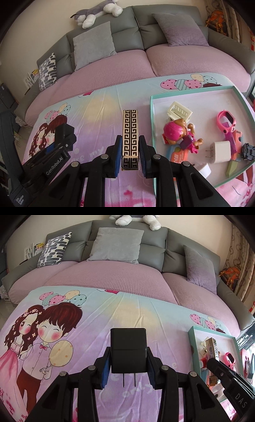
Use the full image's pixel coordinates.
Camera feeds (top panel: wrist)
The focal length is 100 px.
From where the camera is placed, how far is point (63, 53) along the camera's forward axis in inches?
31.65

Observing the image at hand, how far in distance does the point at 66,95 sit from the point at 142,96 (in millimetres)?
459

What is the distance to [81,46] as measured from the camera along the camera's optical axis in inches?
25.32

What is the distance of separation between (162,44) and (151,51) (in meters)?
0.169

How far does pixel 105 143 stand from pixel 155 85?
235 millimetres

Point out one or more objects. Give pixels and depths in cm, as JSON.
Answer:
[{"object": "tray", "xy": [152, 121], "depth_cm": 20.2}, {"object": "patterned box", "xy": [130, 137], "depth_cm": 11.3}]

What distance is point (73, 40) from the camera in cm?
66.4

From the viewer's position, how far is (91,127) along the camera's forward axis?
0.887 feet

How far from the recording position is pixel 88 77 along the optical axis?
20.77 inches

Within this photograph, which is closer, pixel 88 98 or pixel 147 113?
pixel 147 113

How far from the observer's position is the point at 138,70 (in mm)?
436

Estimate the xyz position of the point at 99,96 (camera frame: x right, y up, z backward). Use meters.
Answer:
(-0.113, 0.061, -0.355)

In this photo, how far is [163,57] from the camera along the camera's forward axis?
0.461 m

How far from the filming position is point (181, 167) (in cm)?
6.2

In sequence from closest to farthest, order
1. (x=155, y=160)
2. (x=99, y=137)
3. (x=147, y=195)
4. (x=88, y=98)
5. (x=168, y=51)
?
(x=155, y=160), (x=147, y=195), (x=99, y=137), (x=88, y=98), (x=168, y=51)

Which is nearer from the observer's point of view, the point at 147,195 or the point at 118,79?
the point at 147,195

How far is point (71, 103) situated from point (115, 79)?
23.3 centimetres

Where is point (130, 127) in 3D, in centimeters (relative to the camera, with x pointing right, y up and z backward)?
(0.2, -1.9, -12.1)
